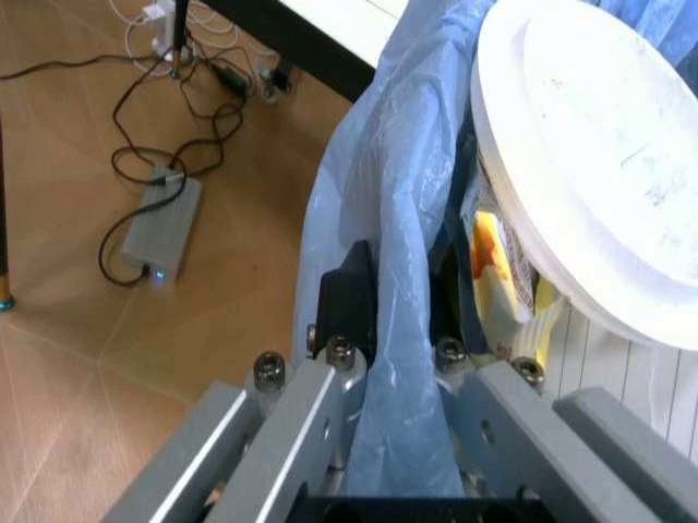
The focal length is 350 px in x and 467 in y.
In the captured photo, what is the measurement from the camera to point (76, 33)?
3.751 ft

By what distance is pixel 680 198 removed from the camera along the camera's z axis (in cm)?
8.9

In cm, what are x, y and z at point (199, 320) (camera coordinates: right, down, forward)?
(-39.0, 11.7, 94.0)

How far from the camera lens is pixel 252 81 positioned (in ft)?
4.589

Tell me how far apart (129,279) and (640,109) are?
1.028 metres

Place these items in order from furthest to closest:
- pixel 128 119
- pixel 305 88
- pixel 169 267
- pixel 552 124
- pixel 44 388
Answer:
pixel 305 88 → pixel 128 119 → pixel 169 267 → pixel 44 388 → pixel 552 124

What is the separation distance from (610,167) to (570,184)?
0.075 ft

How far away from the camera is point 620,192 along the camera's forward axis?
0.083 m

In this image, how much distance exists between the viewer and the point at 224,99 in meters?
1.303

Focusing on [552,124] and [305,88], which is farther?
[305,88]

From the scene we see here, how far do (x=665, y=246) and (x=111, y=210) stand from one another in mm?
1132

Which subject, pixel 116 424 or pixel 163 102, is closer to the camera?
pixel 116 424

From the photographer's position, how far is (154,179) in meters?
1.012

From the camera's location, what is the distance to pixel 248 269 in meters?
1.063

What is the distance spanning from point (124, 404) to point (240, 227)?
0.484m

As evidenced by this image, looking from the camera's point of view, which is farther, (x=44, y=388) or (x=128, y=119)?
(x=128, y=119)

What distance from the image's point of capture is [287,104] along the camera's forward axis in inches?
56.94

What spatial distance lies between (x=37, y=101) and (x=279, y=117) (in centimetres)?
73.4

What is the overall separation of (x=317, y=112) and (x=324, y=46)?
1.249m

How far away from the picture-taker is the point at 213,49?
1369mm

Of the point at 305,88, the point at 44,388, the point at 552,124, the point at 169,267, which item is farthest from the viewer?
the point at 305,88

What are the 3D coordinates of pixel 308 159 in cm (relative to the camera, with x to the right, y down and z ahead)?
(-14.6, -29.7, 136.8)

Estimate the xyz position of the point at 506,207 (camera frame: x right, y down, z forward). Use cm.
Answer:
(3.7, -0.9, 8.1)
